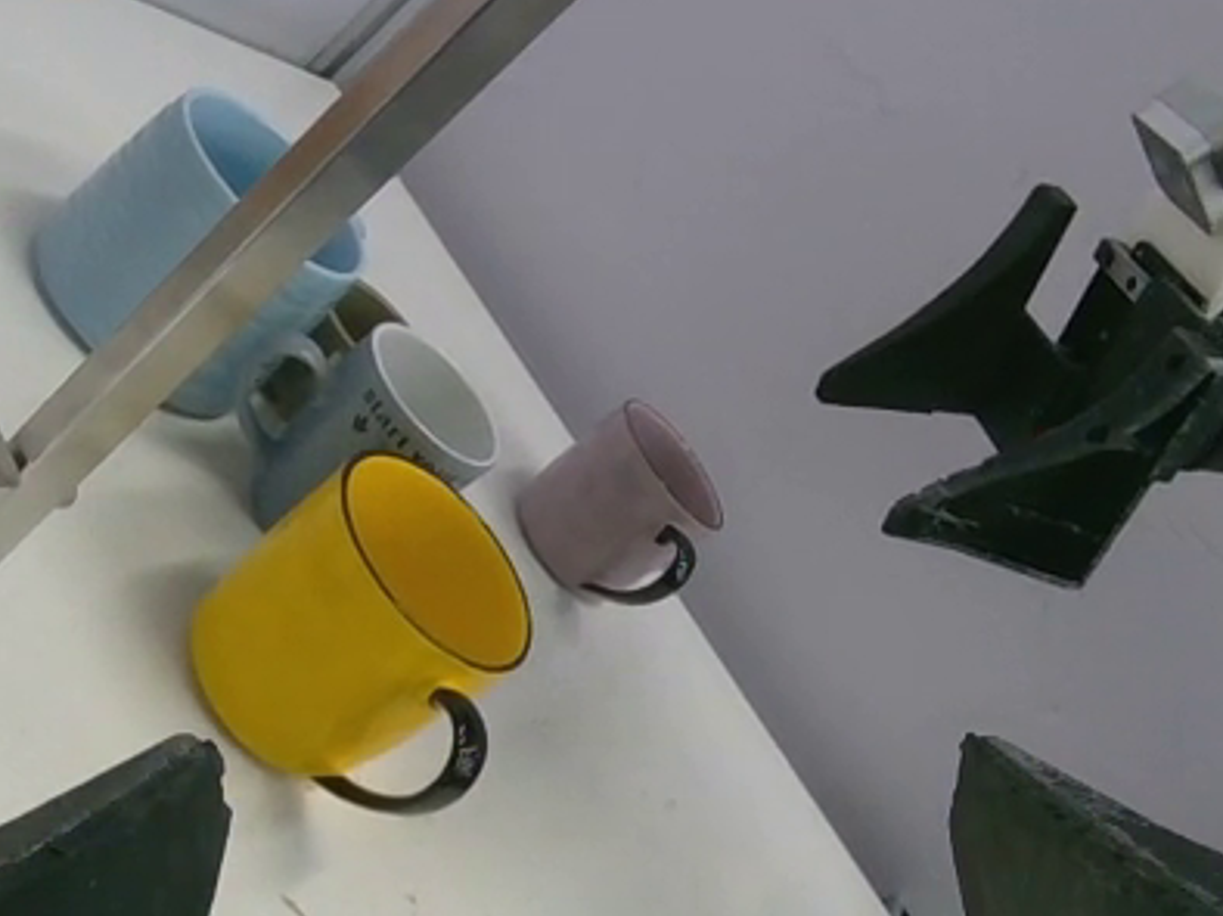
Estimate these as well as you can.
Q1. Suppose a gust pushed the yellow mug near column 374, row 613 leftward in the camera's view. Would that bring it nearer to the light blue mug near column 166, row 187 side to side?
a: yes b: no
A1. a

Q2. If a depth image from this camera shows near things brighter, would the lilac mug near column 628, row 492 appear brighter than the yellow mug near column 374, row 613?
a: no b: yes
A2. a

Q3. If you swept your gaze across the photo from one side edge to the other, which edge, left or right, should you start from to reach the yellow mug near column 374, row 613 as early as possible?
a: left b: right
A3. a

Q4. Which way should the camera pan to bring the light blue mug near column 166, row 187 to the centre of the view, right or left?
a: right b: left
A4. b

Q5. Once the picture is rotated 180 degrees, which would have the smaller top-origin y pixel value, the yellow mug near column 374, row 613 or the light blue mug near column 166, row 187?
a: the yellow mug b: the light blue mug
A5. a

